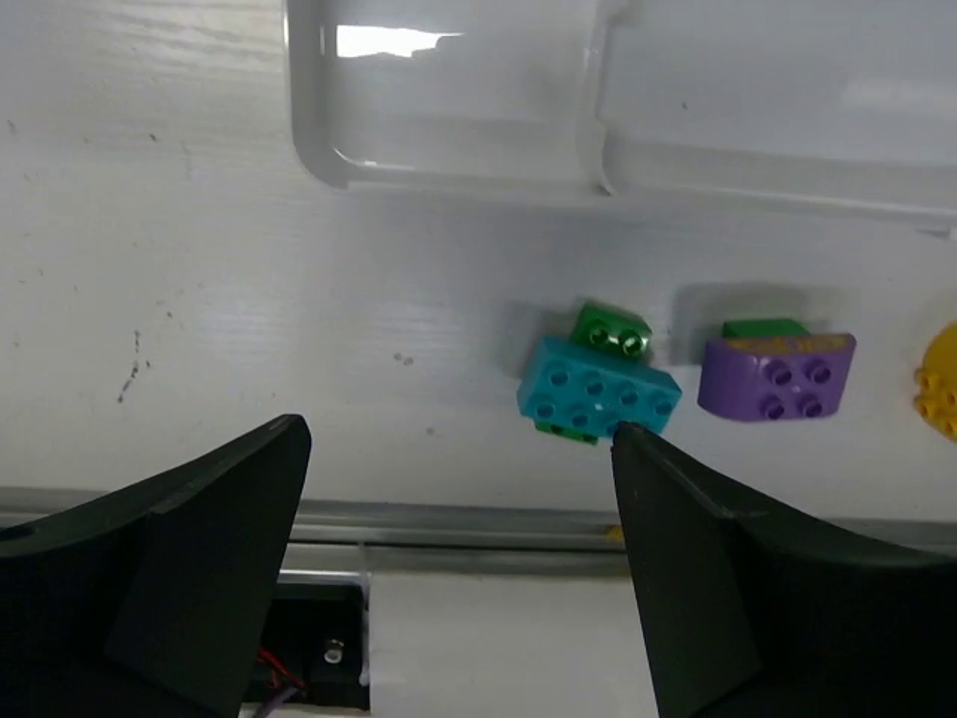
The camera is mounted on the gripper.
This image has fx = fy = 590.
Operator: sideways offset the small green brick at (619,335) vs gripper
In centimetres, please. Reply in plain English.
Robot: The off-center distance of the small green brick at (619,335) from the gripper centerline is 6.7cm right.
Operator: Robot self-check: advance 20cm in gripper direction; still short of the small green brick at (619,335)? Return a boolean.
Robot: False
